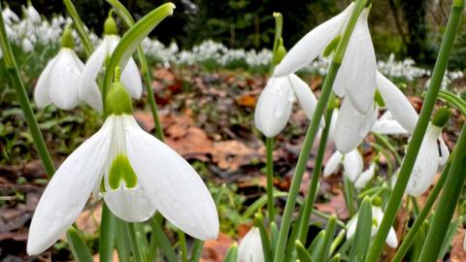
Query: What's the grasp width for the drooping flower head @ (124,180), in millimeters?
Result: I'd say 25mm.
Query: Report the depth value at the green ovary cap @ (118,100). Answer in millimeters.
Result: Looks like 150mm.
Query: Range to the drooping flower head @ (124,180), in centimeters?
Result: The drooping flower head @ (124,180) sits about 15.0cm away.
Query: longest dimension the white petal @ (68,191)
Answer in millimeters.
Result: About 24mm.
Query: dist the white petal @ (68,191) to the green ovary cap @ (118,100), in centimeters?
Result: Looks like 1.8cm.
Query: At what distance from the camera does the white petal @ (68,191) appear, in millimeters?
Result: The white petal @ (68,191) sits about 142mm away.
